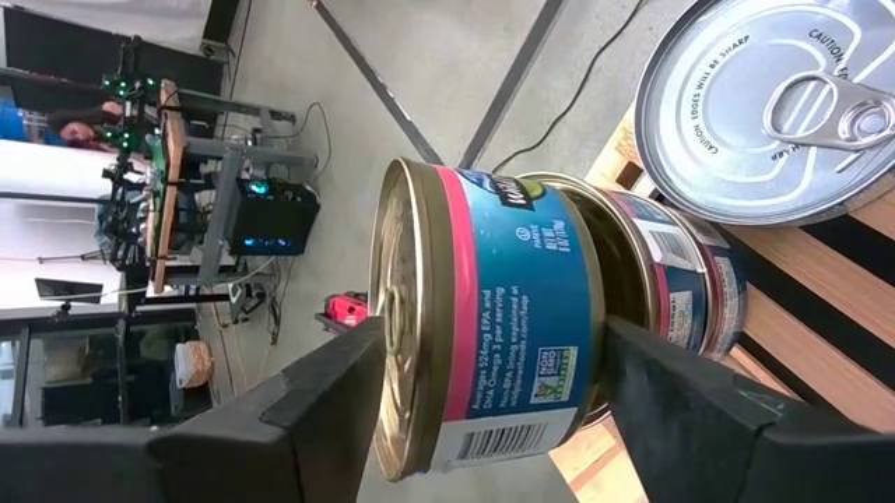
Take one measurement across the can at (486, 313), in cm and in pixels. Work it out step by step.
True size ≈ 6.9 cm
Edges: (483, 174), (491, 461)
Apparent size = √((491 - 483)² + (461 - 174)²) = 287 px
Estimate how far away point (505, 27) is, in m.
1.701
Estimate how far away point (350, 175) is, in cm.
264.5
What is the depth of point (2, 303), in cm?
355.9
